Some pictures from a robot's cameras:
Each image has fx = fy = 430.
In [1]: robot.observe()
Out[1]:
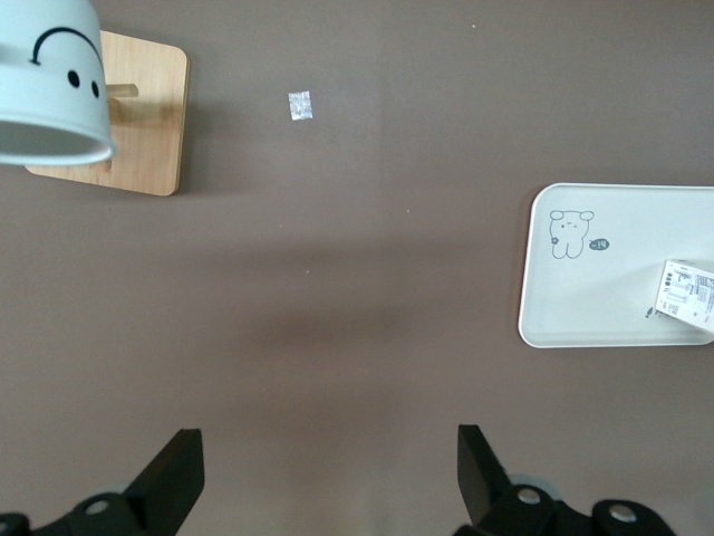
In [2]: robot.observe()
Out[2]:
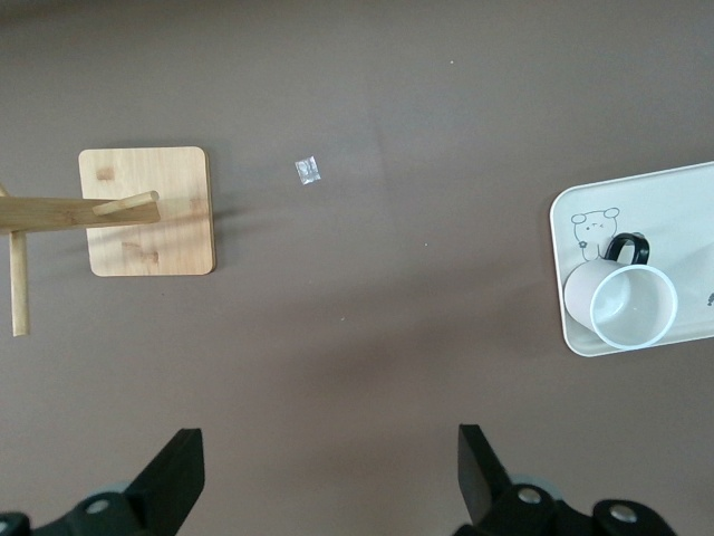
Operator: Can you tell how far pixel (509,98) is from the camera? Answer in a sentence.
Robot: The image puts pixel (509,98) at a depth of 20.4 in.
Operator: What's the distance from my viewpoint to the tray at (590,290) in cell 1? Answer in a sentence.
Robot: Looking through the camera, the tray at (590,290) in cell 1 is about 22.7 in away.
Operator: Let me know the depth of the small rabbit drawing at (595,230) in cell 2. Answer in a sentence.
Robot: The camera depth at the small rabbit drawing at (595,230) in cell 2 is 21.2 in.
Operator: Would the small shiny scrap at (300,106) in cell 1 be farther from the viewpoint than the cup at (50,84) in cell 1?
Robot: Yes
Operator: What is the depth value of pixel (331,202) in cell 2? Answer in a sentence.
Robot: Along the camera's viewing axis, pixel (331,202) in cell 2 is 21.4 in out.
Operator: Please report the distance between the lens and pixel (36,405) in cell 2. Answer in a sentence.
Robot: The estimated depth of pixel (36,405) in cell 2 from the camera is 23.4 in.
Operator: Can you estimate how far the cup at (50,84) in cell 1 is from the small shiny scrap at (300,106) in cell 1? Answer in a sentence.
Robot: A straight line from the small shiny scrap at (300,106) in cell 1 to the cup at (50,84) in cell 1 would be 11.9 in long.
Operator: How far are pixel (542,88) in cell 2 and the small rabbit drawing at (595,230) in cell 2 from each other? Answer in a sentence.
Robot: The vector from pixel (542,88) in cell 2 to the small rabbit drawing at (595,230) in cell 2 has a length of 7.3 in.
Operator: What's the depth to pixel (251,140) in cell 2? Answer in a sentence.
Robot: Seen from the camera, pixel (251,140) in cell 2 lies at a depth of 21.0 in.
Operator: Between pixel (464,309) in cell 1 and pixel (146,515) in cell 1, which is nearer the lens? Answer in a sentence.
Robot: Looking at pixel (146,515) in cell 1 and pixel (464,309) in cell 1, what sits nearer the lens is pixel (146,515) in cell 1.
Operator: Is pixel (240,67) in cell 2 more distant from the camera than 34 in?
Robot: No
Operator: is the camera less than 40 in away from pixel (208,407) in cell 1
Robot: Yes
